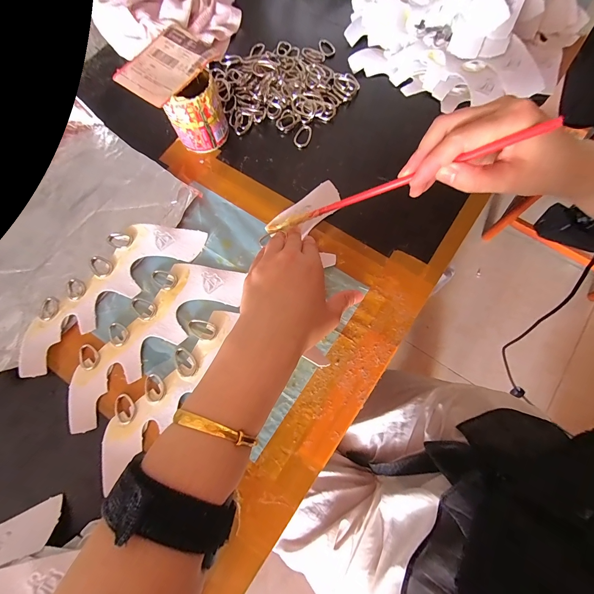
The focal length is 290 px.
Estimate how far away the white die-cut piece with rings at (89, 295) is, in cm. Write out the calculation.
Endpoints: (19, 376), (205, 233)
True size ~ 25.9 cm
Size in the image = sqrt((205 - 19)**2 + (376 - 233)**2) = 235 px
Depth = focal length * true size / size in the image = 290 * 25.9 / 235 = 32.0 cm
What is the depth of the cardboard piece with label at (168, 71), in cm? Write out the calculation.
Endpoints: (132, 93), (197, 37)
True size ~ 9.4 cm
Size in the image = sqrt((197 - 132)**2 + (93 - 37)**2) = 86 px
Depth = focal length * true size / size in the image = 290 * 9.4 / 86 = 31.7 cm
